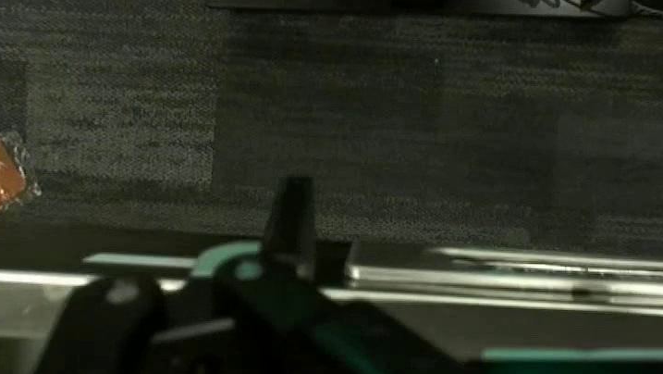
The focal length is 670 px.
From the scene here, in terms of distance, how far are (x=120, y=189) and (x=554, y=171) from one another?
67.6cm

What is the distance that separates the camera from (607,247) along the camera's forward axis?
100.6cm

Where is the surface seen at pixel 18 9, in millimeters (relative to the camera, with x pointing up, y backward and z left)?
(279, -1091, 490)

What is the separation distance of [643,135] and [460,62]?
298mm

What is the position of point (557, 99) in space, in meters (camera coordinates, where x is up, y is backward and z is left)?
(0.132, -0.998, -0.343)

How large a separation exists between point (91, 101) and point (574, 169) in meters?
0.76

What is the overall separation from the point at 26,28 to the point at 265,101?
39.6 cm

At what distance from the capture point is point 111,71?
1.08 metres

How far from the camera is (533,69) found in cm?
99.9

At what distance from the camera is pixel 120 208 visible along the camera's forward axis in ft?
3.59

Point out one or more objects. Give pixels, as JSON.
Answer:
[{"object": "drawer handle", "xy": [524, 273]}]

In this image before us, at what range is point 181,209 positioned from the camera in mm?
1082

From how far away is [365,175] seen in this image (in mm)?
1043

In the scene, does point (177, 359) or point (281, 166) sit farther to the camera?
point (281, 166)

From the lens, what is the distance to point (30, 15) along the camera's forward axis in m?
1.09

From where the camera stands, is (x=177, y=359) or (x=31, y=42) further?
(x=31, y=42)

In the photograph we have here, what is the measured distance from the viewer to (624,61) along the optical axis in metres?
0.98

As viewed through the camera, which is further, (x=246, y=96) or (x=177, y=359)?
(x=246, y=96)
